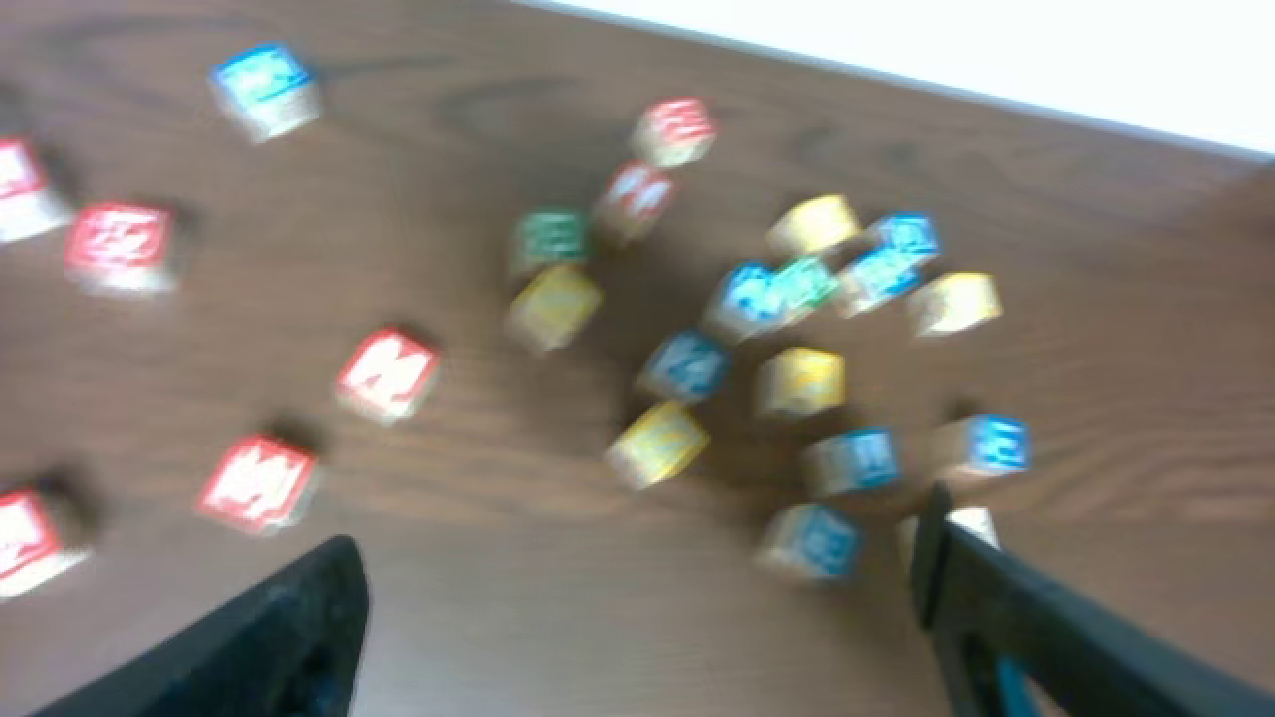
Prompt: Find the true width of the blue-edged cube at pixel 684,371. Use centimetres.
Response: 4.3 cm

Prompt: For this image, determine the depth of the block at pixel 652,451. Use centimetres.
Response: 33.9 cm

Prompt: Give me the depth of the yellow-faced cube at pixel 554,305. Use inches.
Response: 13.8 in

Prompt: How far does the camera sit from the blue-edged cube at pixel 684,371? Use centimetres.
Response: 38.3 cm

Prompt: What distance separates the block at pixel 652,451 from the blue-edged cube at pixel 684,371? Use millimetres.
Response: 64 mm

